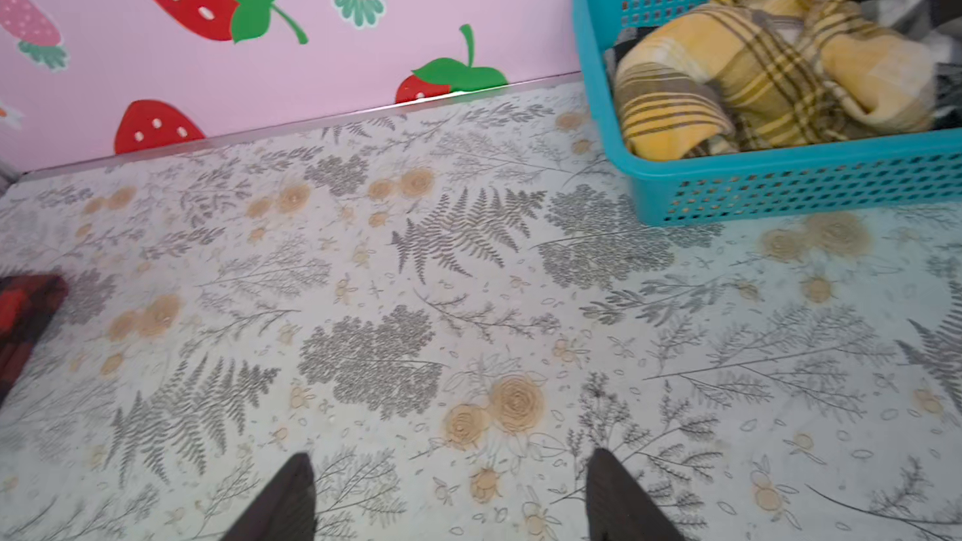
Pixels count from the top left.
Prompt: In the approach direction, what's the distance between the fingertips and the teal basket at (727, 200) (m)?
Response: approx. 0.242 meters

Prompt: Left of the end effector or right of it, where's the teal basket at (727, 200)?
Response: right

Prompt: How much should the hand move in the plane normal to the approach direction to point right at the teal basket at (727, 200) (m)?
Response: right: 0.212 meters; down: 0.045 meters

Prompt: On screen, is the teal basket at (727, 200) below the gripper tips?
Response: no

